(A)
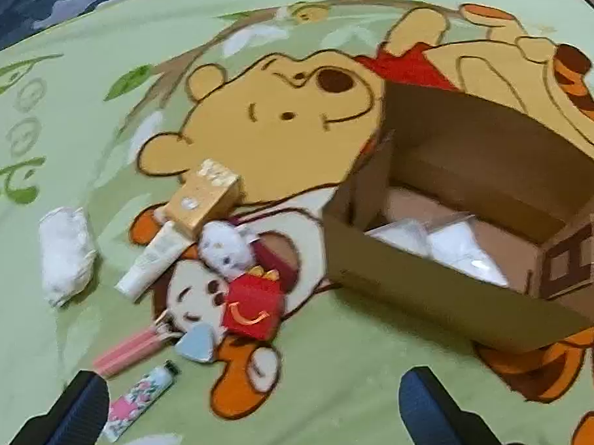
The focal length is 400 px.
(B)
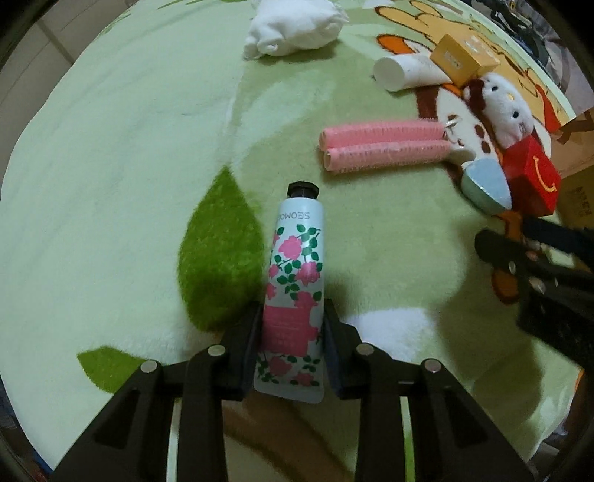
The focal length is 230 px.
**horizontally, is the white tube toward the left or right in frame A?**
left

